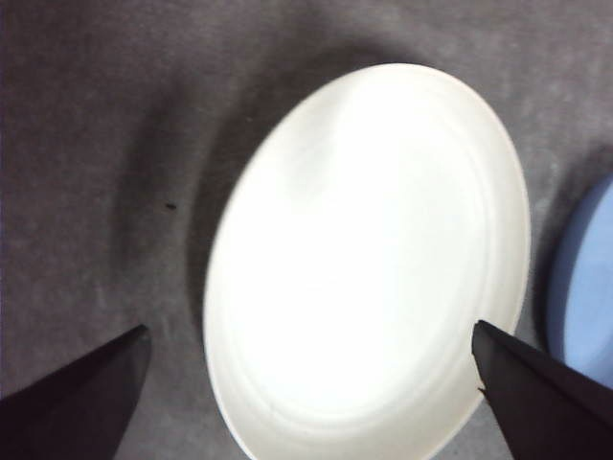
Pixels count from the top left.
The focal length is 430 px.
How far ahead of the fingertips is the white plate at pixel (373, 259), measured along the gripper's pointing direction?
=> 10.5 centimeters
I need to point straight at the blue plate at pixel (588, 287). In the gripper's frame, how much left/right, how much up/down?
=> 22.2 centimeters to the right, 9.7 centimeters down
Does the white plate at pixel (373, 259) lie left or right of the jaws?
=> right
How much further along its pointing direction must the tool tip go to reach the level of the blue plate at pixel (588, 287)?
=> 21.1 centimeters
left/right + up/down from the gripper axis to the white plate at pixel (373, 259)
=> 3.0 centimeters to the right, 2.4 centimeters down
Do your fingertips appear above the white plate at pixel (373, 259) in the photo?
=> no
